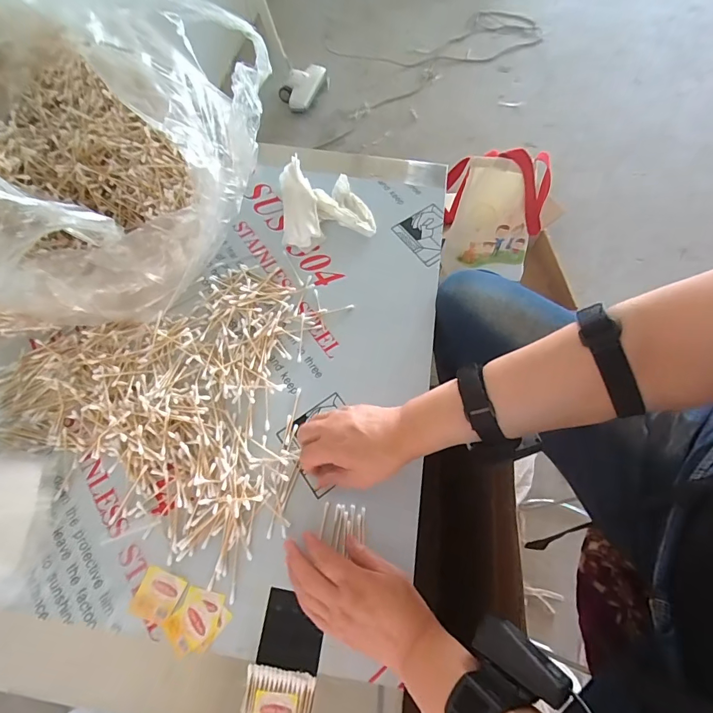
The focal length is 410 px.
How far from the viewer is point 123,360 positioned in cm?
51.7

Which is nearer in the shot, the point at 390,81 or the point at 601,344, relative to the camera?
the point at 601,344

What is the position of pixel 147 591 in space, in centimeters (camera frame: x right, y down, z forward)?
(-21.5, 24.1, 42.4)

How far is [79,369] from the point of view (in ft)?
1.712

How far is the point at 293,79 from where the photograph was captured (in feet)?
4.565

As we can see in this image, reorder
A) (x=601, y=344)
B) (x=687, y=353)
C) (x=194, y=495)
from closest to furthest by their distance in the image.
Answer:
(x=687, y=353), (x=601, y=344), (x=194, y=495)

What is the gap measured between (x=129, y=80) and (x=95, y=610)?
0.626 metres

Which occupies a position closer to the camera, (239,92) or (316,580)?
(316,580)

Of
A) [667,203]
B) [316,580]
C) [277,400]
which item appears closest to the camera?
[316,580]

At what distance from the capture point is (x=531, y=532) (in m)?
0.852

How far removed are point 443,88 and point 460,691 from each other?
65.65 inches

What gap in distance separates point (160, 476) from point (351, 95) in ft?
4.822

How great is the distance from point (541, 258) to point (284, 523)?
96.1 cm

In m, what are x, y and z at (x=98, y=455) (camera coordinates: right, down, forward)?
(-0.295, 0.114, 0.472)

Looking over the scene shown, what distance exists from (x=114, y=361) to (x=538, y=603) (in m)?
0.867

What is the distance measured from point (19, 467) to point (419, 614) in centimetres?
45.2

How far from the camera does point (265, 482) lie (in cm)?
46.8

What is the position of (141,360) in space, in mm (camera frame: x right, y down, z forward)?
(-271, 5, 520)

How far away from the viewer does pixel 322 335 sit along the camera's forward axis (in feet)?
1.835

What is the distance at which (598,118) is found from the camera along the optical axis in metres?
1.391

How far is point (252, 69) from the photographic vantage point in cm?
55.4

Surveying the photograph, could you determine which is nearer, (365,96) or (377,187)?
(377,187)

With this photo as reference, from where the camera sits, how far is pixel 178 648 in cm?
40.1
